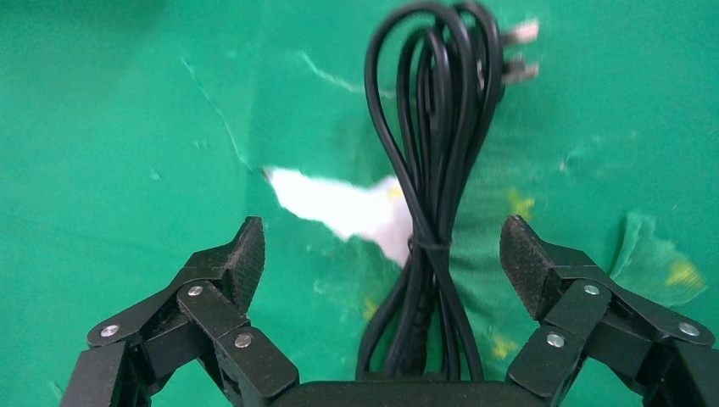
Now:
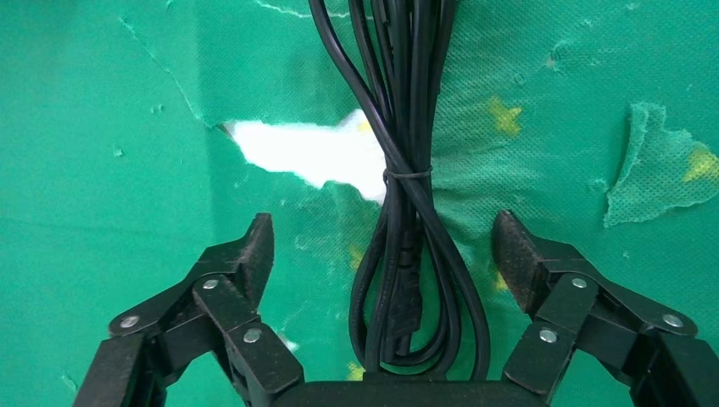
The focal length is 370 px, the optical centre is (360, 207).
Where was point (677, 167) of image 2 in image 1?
[660, 272]
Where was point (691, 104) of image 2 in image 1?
[675, 221]
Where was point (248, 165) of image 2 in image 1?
[281, 209]
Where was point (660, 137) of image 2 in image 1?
[648, 244]
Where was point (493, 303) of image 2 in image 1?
[491, 368]
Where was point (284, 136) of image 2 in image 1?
[319, 188]
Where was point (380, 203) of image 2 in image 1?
[400, 263]
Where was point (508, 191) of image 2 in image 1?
hidden
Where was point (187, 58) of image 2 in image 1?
[240, 105]
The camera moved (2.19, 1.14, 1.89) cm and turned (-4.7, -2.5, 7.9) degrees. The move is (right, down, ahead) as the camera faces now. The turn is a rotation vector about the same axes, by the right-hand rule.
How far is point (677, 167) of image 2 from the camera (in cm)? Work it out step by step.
Same point in image 1: (660, 272)
Lens distortion: small
With the camera's turn undone = (660, 272) rotated by (4.7, 2.5, -7.9) degrees = (690, 199)
Disparity in y = 199 − 167 = 32 px
Pixels from centre = 199 − 207 = -8 px
Depth = (focal length × move down − pixels from centre × move ahead) / disparity = (370 × 1.14 − (-8) × 1.89) / 32 = (421.8 − (-15.12)) / 32 = 436.92 / 32 = 13.7 cm
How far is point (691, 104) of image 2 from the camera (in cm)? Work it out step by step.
Same point in image 1: (675, 221)
Lens distortion: small
With the camera's turn undone = (675, 221) rotated by (4.7, 2.5, -7.9) degrees = (702, 144)
Disparity in y = 144 − 104 = 40 px
Pixels from centre = 144 − 207 = -63 px
Depth = (focal length × move down − pixels from centre × move ahead) / disparity = (370 × 1.14 − (-63) × 1.89) / 40 = (421.8 − (-119.07)) / 40 = 540.87 / 40 = 13.5 cm
